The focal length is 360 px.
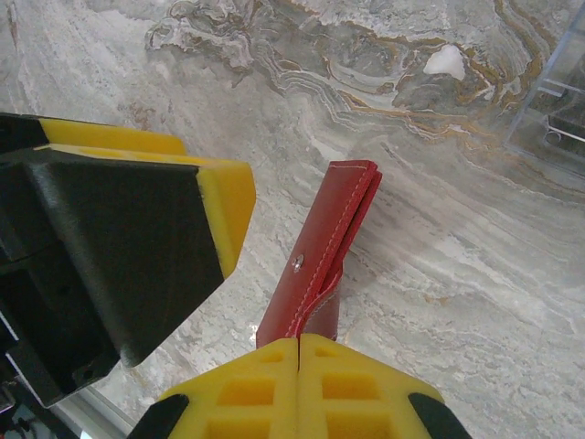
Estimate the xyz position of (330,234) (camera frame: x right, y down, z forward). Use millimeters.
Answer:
(14, 6, 137)

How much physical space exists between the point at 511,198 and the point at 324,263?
0.11 metres

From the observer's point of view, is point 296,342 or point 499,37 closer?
point 296,342

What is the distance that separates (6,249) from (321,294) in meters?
0.09

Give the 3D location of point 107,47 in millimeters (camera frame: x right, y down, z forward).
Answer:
(-157, -145, 297)

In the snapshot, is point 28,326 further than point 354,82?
No

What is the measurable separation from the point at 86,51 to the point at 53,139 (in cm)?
20.7

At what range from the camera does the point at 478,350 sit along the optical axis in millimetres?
178

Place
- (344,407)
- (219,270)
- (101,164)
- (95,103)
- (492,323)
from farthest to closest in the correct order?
(95,103), (492,323), (219,270), (101,164), (344,407)

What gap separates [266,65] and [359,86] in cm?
6.7

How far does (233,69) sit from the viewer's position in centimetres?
24.7

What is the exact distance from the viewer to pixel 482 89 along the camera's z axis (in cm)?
18.5

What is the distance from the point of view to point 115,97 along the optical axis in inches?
11.41

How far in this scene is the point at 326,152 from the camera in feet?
0.71

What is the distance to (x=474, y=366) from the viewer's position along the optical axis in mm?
178

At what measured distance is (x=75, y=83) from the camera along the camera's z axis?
310 mm

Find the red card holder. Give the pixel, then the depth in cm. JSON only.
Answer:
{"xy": [322, 245], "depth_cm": 14.0}

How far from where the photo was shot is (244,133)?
0.24 meters
